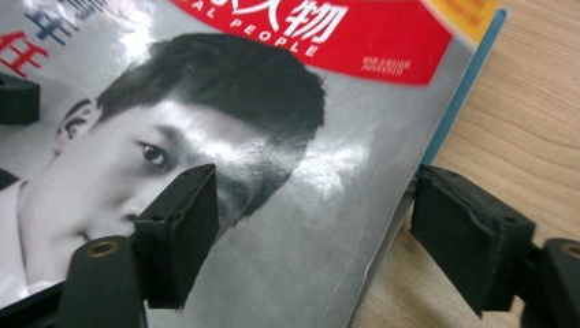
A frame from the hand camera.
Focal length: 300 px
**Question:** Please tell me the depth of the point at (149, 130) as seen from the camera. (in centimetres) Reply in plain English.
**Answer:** I'd say 12.0 centimeters.

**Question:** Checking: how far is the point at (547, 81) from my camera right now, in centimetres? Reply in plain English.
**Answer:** Estimated at 13.6 centimeters.

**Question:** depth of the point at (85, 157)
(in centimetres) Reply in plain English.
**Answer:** 13.0 centimeters from the camera.

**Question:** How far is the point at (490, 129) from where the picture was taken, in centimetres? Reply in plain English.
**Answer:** About 12.8 centimeters.

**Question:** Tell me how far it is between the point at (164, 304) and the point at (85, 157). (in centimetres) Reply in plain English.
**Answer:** Straight line: 9.6 centimeters.

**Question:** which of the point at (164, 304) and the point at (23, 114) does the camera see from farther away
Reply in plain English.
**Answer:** The point at (23, 114) is more distant.

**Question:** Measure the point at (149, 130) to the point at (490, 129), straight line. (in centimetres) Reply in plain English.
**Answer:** The distance is about 14.4 centimeters.

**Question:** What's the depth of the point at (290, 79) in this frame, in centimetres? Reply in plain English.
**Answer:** About 12.6 centimeters.

